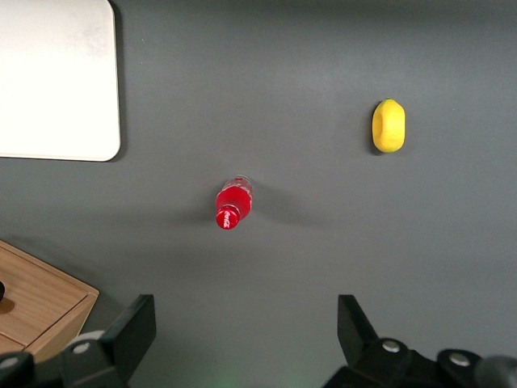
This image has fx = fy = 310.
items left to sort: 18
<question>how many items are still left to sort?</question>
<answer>there are 18 items left to sort.</answer>
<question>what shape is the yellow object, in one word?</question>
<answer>oval</answer>
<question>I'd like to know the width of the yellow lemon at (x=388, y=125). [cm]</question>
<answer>5.4 cm.</answer>
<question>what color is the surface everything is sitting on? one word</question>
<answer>gray</answer>
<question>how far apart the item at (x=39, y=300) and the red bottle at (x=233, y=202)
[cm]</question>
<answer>38.2 cm.</answer>
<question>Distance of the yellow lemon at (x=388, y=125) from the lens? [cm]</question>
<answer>48.8 cm.</answer>
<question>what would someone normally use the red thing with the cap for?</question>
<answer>it's normally used for holding a drink.</answer>
